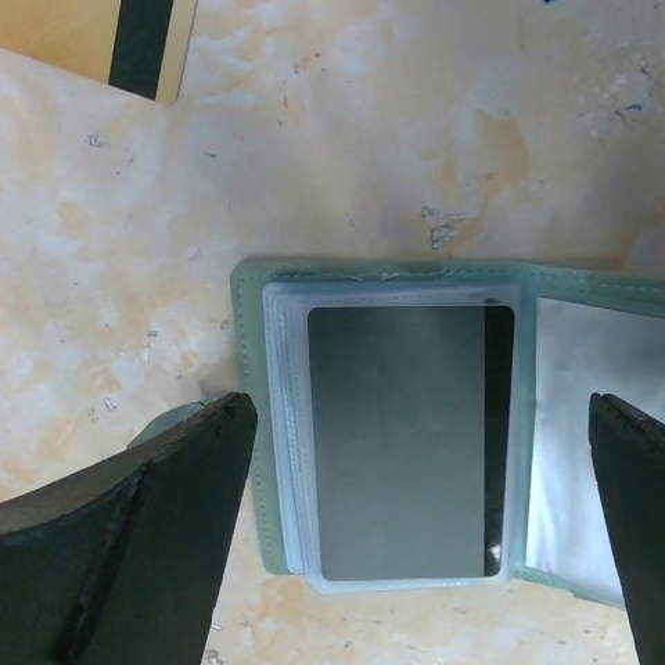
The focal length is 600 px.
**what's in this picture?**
An open green card holder with a dark grey card in its clear sleeve sits on a mottled beige surface, with part of a gold card at the top left and dark gripper fingers at the bottom.

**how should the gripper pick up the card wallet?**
Pinch it gently by the stitched green edge so the clear sleeves don't get creased or torn.

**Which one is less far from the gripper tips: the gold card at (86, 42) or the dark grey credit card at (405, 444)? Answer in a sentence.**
The dark grey credit card sits closer.

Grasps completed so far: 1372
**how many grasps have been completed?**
1372 grasps have been completed so far.

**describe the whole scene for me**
A pale, stained tabletop with chips and scuffs fills the background. A green stitched card wallet lies open on it, its clear sleeves holding a grey card with a black stripe, and a gold card with a dark stripe pokes in at the top left. Two dark gripper fingers reach in from the lower left and lower right.

